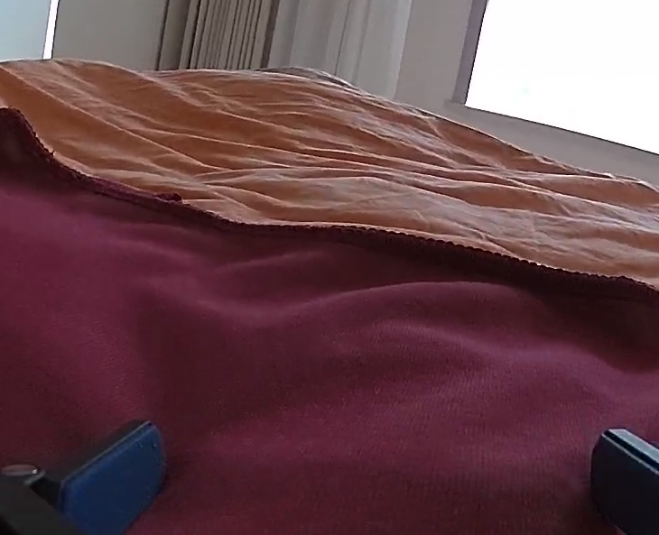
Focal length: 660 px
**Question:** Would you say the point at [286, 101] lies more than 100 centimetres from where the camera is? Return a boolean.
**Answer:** false

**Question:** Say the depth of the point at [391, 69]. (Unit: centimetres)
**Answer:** about 264.5 centimetres

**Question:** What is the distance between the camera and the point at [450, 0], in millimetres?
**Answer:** about 2604 millimetres

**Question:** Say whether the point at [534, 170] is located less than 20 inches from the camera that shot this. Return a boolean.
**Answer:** false

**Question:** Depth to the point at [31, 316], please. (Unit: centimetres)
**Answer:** about 19.5 centimetres

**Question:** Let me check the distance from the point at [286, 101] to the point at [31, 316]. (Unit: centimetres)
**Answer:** about 53.7 centimetres

